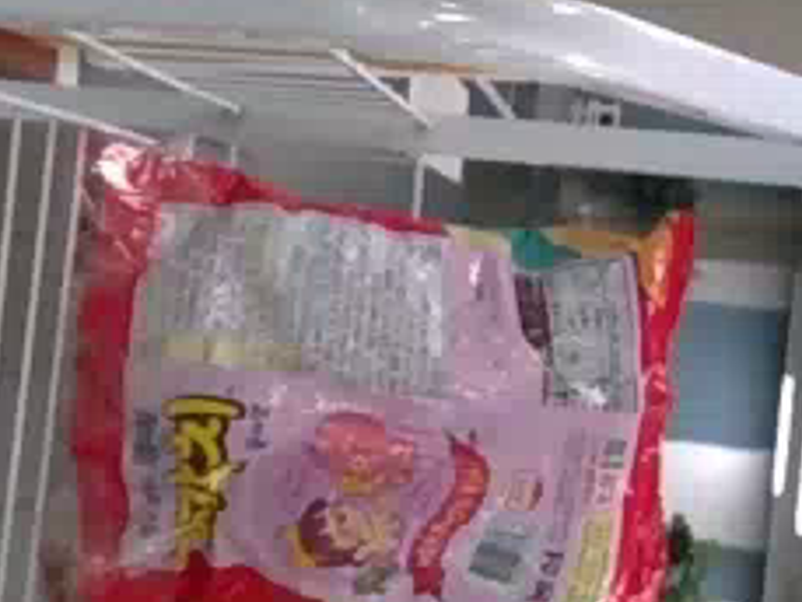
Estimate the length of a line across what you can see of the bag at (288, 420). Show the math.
Physical span ≈ 20.0 cm
Edges: (80, 402), (655, 453)
Span in pixels = √((655 − 80)² + (453 − 402)²) = 577 px
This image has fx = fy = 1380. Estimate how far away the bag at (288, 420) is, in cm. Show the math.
Depth = focal length × physical span ÷ span in pixels = 1380 × 20.0 ÷ 577 = 47.8 cm
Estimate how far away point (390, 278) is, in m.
0.462
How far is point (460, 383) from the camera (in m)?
0.453
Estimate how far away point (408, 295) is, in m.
0.461
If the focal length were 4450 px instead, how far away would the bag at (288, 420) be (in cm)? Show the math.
Depth = focal length × physical span ÷ span in pixels = 4450 × 20.0 ÷ 577 = 154.2 cm
